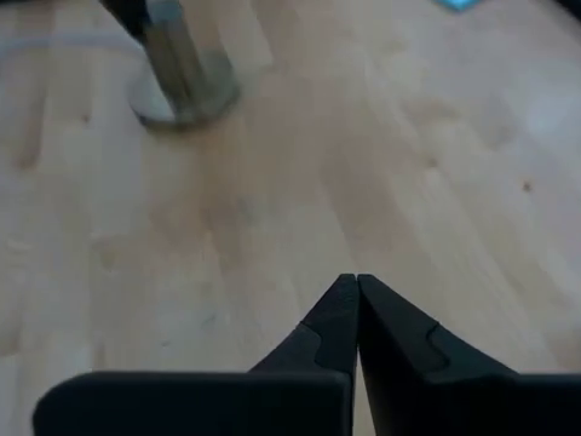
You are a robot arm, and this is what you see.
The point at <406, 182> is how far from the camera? Looks like 287 millimetres.
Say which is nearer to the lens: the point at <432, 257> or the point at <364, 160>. The closer one is the point at <432, 257>.
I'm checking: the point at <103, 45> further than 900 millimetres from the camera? No
